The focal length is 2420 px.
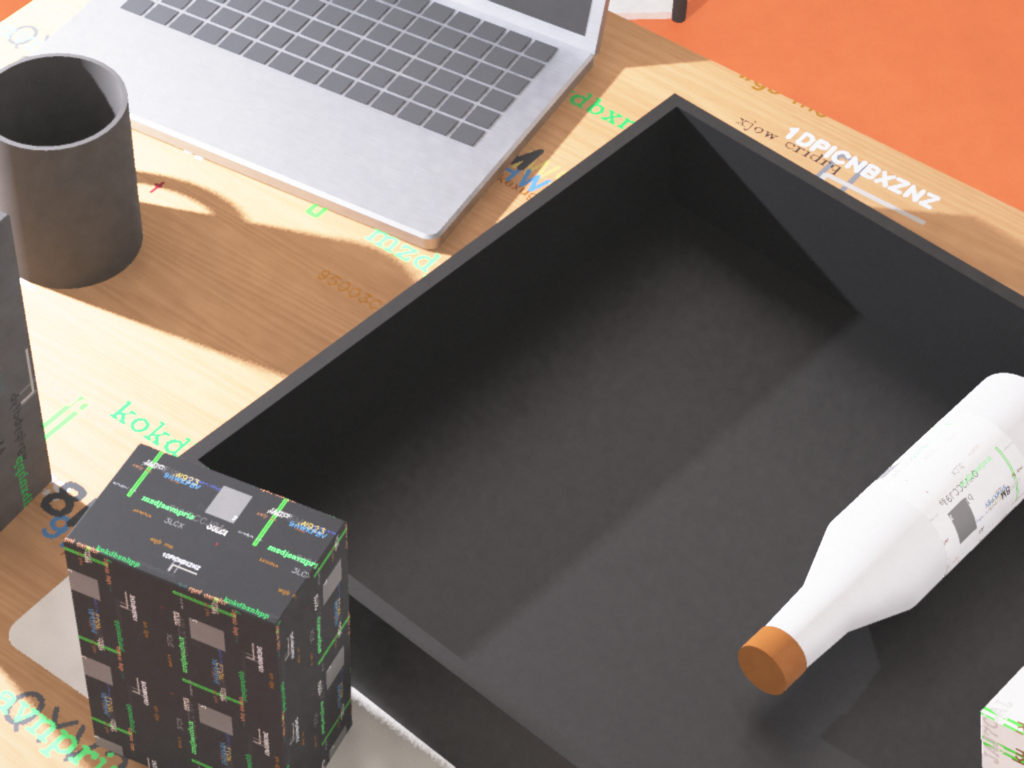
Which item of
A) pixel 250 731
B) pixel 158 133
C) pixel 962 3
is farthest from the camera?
pixel 962 3

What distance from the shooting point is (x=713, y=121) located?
1417mm

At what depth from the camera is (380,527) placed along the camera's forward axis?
129.1 centimetres

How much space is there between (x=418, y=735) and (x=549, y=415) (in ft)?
0.744

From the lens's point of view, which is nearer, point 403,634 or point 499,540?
point 403,634

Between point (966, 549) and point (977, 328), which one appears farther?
point (977, 328)

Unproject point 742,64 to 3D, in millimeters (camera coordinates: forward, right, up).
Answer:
(2896, 275, 382)

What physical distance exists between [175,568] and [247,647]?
47mm

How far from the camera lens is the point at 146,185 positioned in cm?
147.5

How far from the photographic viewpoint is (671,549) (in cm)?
128.7

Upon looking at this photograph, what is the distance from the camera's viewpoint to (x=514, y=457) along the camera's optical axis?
1.329 meters

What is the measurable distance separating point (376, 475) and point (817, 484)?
0.240 meters

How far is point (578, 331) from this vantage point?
1396mm

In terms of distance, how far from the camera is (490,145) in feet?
4.896

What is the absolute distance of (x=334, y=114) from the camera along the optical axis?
1.508 metres

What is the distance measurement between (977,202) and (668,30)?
1485 mm

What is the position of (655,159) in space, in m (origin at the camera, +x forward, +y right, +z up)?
(1.440, 0.085, 0.133)
